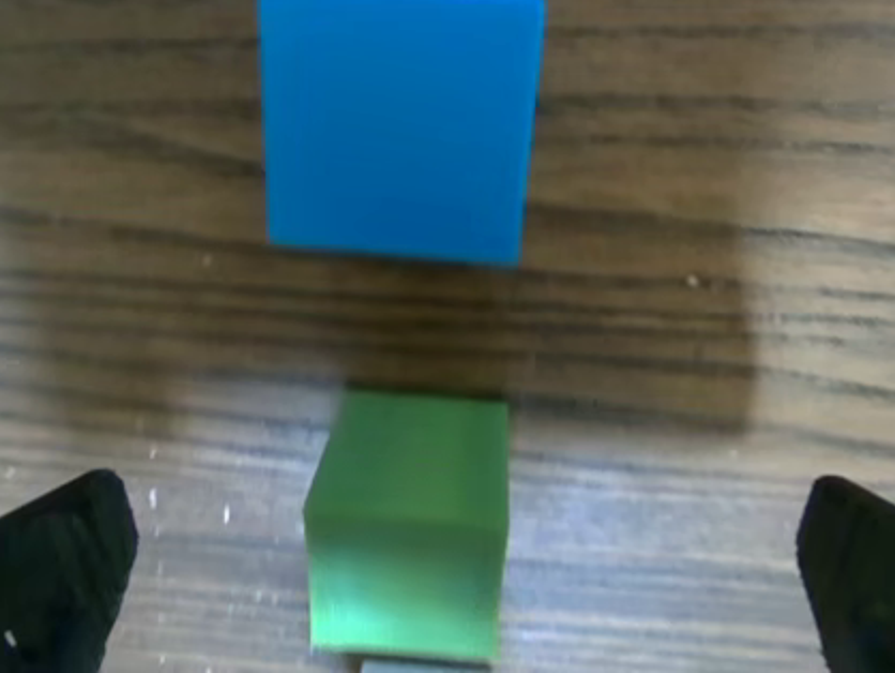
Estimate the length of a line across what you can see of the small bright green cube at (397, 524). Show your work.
Real span ≈ 2.6 cm
Endpoints: (304, 517), (506, 533)
Span in pixels = sqrt((506 - 304)^2 + (533 - 517)^2) = 203 px
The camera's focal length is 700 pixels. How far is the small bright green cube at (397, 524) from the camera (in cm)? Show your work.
Depth = focal length * real span / span in pixels = 700 * 2.6 / 203 = 9.0 cm
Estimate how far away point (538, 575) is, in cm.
12.7
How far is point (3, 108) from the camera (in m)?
0.097
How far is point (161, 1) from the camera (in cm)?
9.1
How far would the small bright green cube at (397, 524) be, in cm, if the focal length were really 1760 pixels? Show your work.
Depth = focal length * real span / span in pixels = 1760 * 2.6 / 203 = 22.5 cm
